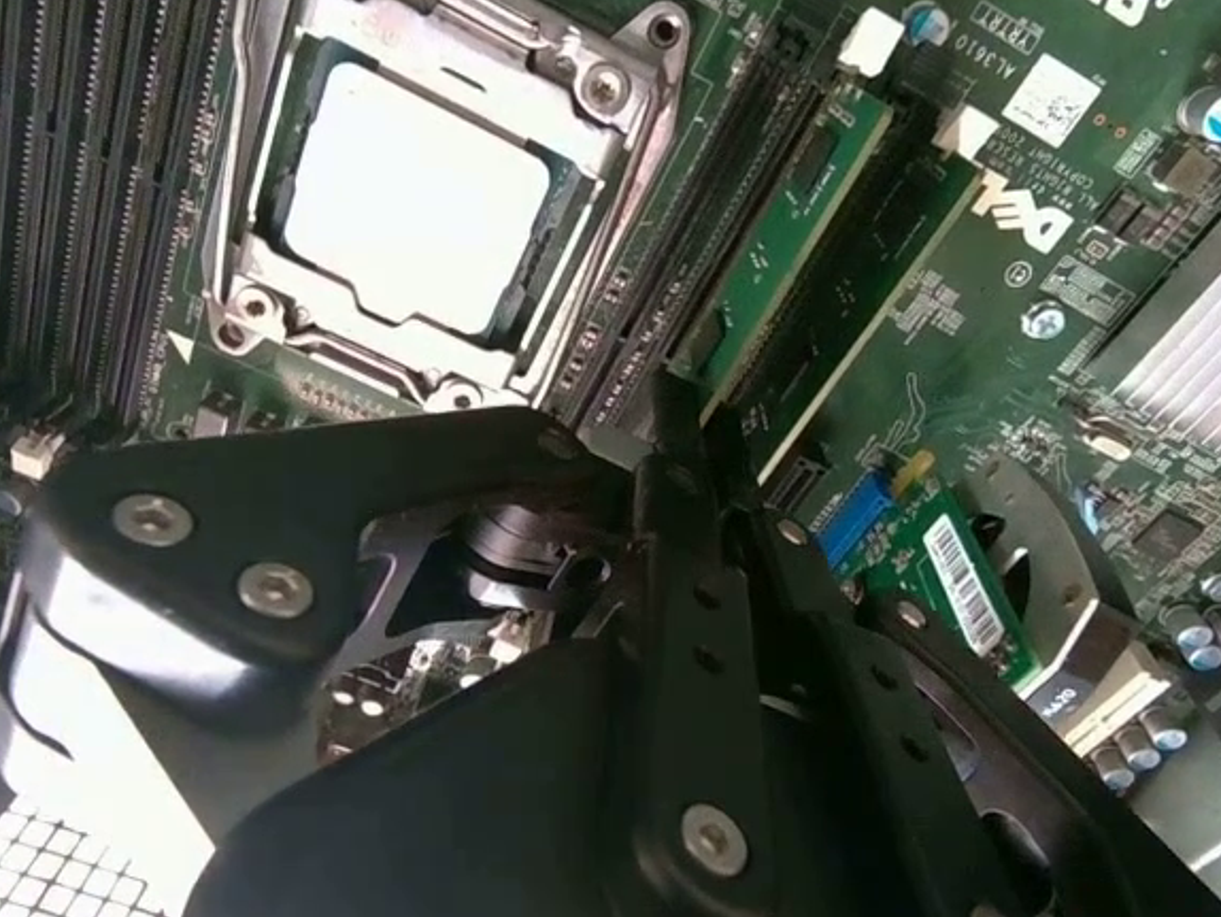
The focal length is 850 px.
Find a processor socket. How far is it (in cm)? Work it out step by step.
Location: (456, 145)
Edges: (234, 153), (633, 217)
Apparent size = √((633 - 234)² + (217 - 153)²) = 404 px
Real size ≈ 7.7 cm
Depth = focal length · real size / apparent size = 850 · 7.7 / 404 = 16.2 cm
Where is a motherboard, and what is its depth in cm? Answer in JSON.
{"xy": [909, 186], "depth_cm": 14.4}
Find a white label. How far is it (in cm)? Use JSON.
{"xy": [971, 603], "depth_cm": 14.5}
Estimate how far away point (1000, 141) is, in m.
0.153
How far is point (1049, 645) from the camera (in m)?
0.128
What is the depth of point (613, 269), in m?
0.168
